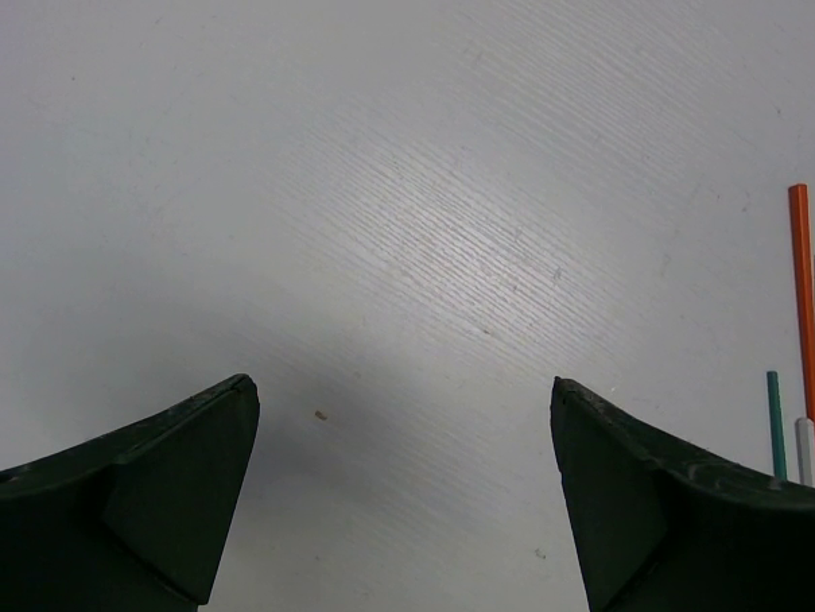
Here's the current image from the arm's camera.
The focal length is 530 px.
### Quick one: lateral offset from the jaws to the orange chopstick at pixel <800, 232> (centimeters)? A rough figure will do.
Right: 23 centimeters

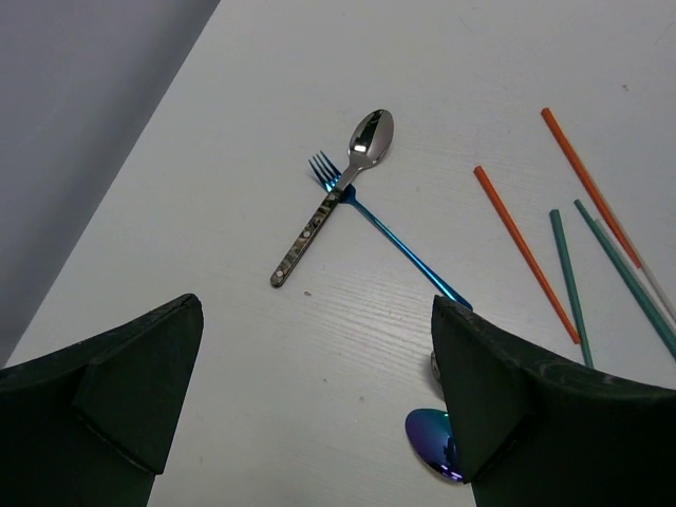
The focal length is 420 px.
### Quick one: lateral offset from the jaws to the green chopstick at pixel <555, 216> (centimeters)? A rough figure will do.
Right: 22 centimeters

